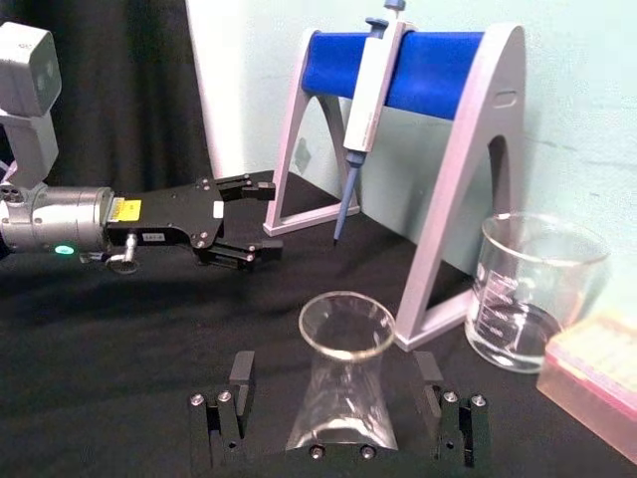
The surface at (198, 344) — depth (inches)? Maybe 14.9 in.
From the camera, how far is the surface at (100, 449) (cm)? 28.2 cm, roughly.
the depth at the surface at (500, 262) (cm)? The camera is 31.5 cm from the surface at (500, 262).
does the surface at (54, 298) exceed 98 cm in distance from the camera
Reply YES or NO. NO
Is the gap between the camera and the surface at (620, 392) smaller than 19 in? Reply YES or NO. YES
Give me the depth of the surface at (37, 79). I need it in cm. 23.4 cm.
